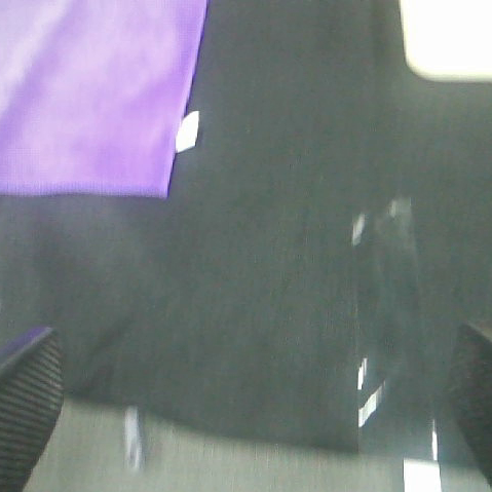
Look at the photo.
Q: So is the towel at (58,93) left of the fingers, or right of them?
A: Left.
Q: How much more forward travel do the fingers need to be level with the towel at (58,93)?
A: 38.9 centimetres.
